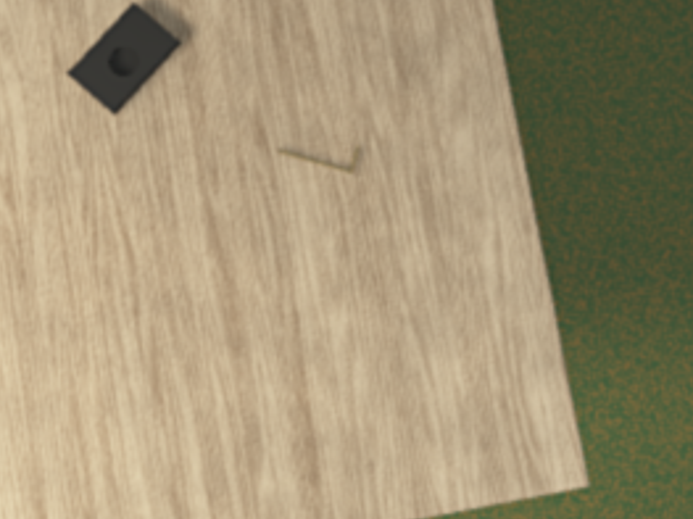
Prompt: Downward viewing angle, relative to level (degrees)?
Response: 85°

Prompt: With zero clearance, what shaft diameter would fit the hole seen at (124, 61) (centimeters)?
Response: 2.9 cm

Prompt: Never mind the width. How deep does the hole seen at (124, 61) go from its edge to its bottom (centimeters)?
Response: 0.7 cm

